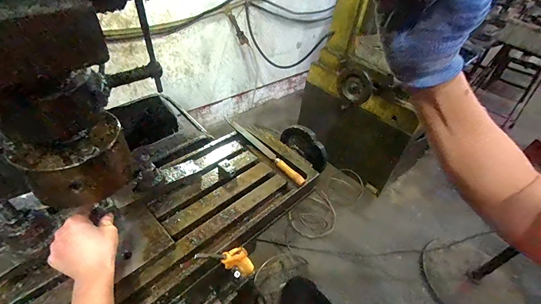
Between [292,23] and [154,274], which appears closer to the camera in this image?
[154,274]

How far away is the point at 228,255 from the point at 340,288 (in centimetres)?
104.6

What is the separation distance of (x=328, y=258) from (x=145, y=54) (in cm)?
146.5

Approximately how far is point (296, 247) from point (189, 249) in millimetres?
1054

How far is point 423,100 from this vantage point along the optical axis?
0.275m

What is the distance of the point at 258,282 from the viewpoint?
1103mm

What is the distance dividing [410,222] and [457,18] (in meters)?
1.656

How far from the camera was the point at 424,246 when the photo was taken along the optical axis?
1519mm

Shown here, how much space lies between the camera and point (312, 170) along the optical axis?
2.030 feet

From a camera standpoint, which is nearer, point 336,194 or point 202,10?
point 202,10

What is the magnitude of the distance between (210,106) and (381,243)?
1.465 metres

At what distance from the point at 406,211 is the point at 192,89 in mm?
1581

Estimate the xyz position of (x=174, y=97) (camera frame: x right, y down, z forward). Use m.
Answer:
(-0.637, -0.363, 1.806)

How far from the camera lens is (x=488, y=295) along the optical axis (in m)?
1.289

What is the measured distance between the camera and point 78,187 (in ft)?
1.091

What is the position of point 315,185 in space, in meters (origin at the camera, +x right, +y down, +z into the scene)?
(0.277, 0.211, 1.704)

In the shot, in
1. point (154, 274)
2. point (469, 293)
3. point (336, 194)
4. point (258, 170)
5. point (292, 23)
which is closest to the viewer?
point (154, 274)

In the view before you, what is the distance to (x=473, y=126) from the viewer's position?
0.290m

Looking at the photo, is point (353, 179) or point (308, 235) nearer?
point (308, 235)

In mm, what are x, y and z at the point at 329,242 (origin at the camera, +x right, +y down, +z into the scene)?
(320, 489, 1478)

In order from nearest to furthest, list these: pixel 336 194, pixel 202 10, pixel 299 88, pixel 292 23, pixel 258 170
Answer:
pixel 258 170 < pixel 202 10 < pixel 336 194 < pixel 292 23 < pixel 299 88

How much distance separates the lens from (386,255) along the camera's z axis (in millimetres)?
1462

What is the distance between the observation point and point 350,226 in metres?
1.572
